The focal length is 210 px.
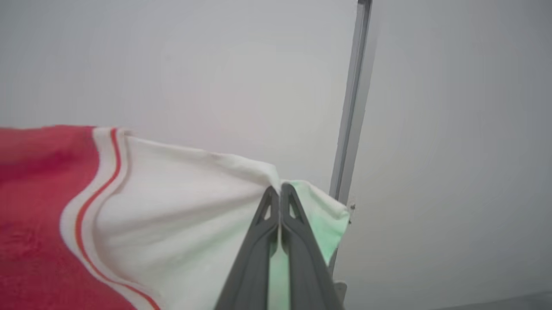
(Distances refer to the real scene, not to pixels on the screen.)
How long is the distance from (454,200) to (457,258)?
0.203m

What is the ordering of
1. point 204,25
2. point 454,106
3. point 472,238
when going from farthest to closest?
1. point 472,238
2. point 454,106
3. point 204,25

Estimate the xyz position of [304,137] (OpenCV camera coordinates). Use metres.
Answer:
(0.050, -0.028, 0.354)

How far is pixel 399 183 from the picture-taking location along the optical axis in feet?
1.391

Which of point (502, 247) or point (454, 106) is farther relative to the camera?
point (502, 247)

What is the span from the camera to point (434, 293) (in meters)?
0.585

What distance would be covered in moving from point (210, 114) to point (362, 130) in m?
0.258

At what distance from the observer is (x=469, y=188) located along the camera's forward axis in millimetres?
461

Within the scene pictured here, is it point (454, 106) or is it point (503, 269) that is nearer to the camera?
point (454, 106)

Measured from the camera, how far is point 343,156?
363 mm

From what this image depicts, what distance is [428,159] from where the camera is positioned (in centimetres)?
41.5

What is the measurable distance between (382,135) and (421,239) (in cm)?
30.5

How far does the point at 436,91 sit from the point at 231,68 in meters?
0.365

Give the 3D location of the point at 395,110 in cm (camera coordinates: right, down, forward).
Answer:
(21.7, -7.8, 37.9)

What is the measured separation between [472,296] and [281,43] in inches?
35.82

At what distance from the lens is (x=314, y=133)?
14.08 inches

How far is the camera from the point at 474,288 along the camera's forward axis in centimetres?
61.2

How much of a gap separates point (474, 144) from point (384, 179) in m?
0.204

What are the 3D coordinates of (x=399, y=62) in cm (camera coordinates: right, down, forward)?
(21.7, -15.8, 36.3)

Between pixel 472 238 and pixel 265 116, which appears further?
pixel 472 238

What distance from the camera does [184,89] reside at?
13.12 inches

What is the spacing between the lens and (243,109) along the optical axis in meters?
0.346

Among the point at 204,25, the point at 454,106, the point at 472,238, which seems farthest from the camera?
the point at 472,238
